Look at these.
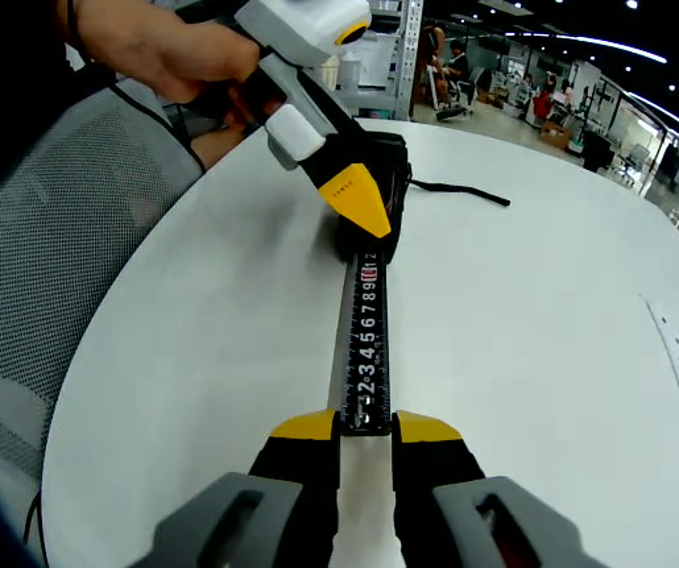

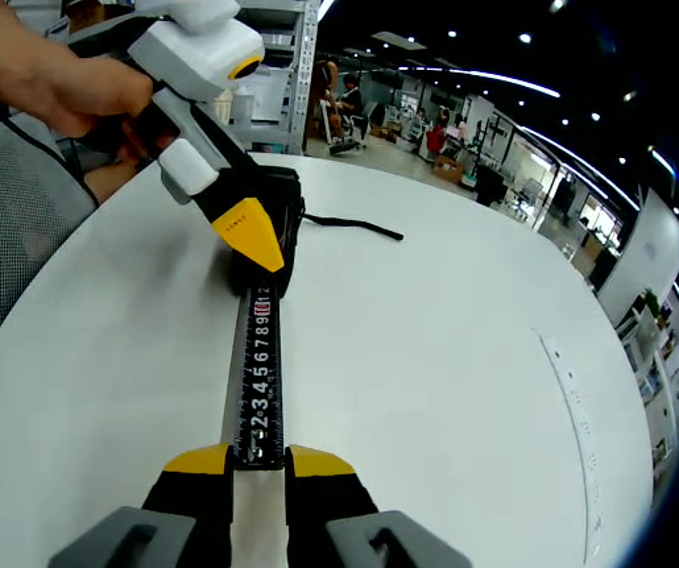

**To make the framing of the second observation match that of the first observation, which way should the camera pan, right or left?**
Left

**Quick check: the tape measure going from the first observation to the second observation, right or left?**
Left

